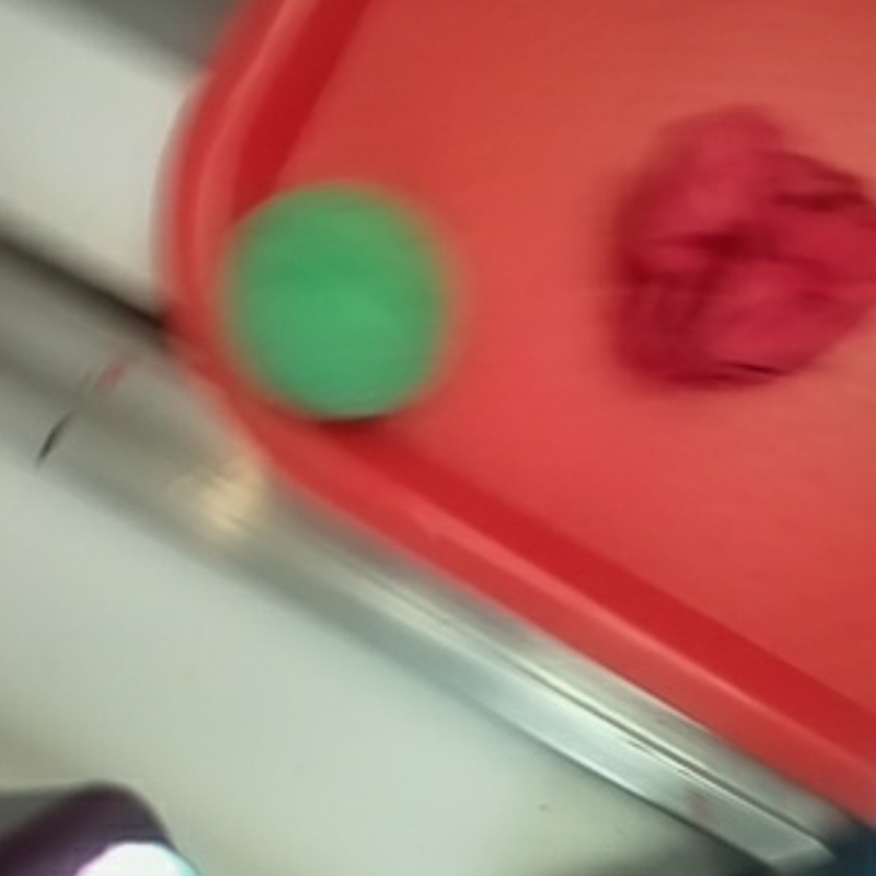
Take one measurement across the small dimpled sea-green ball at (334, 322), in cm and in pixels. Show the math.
Actual size: about 4.7 cm
Opposite edges: (334, 190), (334, 417)
Size in the image = 417 - 190 = 227 px
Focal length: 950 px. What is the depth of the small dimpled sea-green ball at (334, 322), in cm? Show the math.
Distance = focal length * actual size / size in the image = 950 * 4.7 / 227 = 19.7 cm
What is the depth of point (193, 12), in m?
0.209
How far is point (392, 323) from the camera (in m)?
0.193
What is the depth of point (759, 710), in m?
0.214
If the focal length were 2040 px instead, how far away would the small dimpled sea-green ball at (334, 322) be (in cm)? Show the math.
Distance = focal length * actual size / size in the image = 2040 * 4.7 / 227 = 42.2 cm
